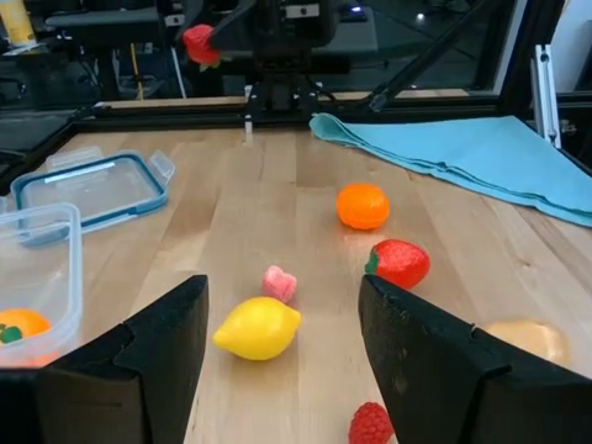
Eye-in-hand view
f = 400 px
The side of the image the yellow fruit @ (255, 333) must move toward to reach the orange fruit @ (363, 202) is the right.
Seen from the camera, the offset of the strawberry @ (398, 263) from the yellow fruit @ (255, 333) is 113 millimeters to the right, 43 millimeters up and 44 millimeters forward.
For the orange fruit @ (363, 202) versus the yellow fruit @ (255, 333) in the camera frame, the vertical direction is up.
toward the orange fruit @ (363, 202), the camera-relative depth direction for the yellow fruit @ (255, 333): farther
